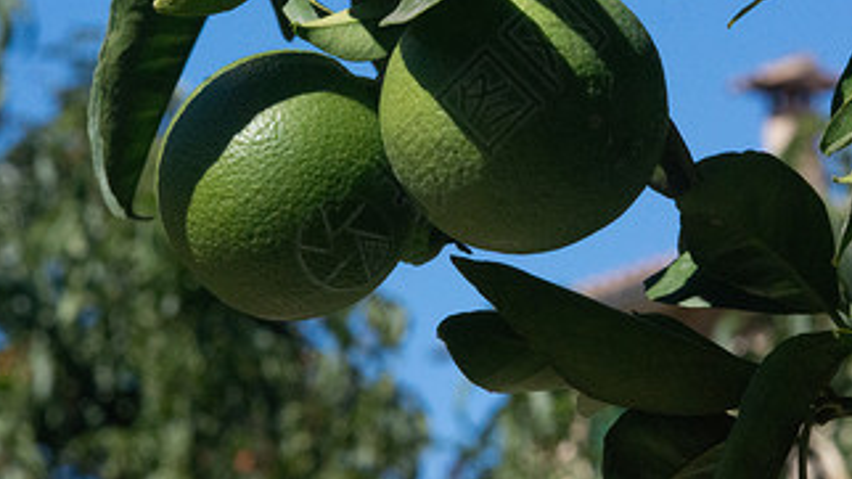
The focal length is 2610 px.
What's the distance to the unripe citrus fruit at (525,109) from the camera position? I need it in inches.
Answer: Roughly 24.9 in from the viewpoint.
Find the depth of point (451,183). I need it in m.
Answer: The camera is 0.634 m from point (451,183).
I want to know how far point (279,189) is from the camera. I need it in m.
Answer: The camera is 0.698 m from point (279,189).
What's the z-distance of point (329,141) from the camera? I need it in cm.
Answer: 70.4 cm, roughly.
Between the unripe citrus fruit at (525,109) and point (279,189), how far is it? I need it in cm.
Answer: The distance is about 9.5 cm.
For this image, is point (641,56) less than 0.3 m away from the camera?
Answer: no
